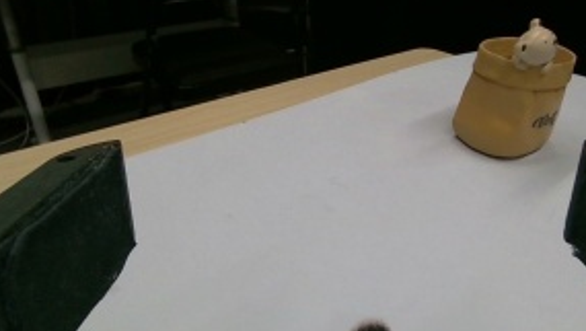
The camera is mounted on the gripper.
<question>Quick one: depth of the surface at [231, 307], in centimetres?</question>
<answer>22.6 centimetres.</answer>
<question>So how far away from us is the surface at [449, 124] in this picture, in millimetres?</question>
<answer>The surface at [449, 124] sits about 405 millimetres away.</answer>
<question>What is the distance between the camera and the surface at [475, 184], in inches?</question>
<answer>About 12.6 inches.</answer>
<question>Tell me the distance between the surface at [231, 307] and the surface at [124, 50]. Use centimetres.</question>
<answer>Close to 150.5 centimetres.</answer>
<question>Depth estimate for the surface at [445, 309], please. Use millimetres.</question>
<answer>The camera is 222 millimetres from the surface at [445, 309].</answer>
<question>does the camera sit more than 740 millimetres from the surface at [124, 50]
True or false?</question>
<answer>True</answer>
